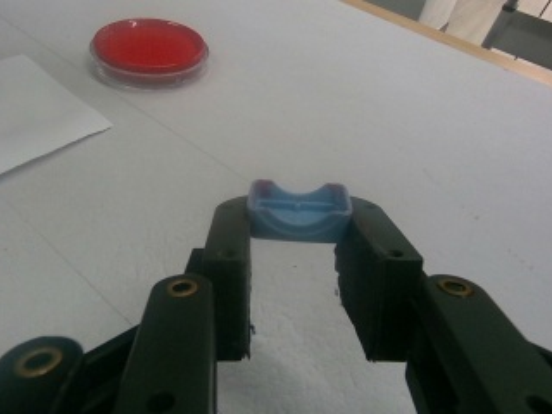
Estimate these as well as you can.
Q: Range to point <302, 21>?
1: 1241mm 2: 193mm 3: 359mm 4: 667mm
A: 3
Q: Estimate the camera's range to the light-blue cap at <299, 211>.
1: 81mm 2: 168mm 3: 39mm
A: 1
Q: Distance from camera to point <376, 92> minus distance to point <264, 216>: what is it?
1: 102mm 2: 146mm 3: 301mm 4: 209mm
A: 4
